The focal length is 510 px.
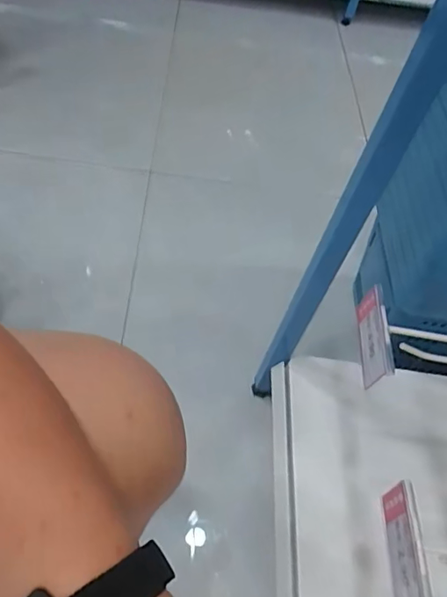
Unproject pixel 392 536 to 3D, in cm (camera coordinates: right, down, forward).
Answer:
(12.7, 18.8, 41.5)

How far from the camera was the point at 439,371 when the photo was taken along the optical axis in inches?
35.07

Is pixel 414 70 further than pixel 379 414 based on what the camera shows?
No

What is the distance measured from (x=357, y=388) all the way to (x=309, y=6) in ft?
5.512

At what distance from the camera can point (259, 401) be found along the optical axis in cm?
91.5

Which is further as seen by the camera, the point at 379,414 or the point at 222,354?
the point at 222,354

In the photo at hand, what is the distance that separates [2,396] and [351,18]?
2.173m

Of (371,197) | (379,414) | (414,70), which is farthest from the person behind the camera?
(379,414)

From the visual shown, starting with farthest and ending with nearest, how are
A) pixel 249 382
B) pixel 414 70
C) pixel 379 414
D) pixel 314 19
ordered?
pixel 314 19, pixel 249 382, pixel 379 414, pixel 414 70

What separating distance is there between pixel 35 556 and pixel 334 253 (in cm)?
56.0

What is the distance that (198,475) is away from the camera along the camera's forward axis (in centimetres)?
79.2

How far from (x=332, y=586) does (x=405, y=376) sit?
34.5 centimetres

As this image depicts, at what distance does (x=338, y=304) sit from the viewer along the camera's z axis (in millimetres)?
1089

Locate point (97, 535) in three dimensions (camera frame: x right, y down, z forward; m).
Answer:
(-0.058, 0.108, 0.220)

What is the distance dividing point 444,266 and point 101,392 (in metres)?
0.597

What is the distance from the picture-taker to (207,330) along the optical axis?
100.5 centimetres

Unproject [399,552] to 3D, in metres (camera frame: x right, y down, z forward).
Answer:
(0.128, 0.194, 0.402)

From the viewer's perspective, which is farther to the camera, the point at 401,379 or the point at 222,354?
the point at 222,354

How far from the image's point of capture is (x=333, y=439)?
2.583ft

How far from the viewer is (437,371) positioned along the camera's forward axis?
0.891m

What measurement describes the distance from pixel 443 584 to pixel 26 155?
48.03 inches

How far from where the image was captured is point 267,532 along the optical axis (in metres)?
0.755

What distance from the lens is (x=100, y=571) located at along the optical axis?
214 mm
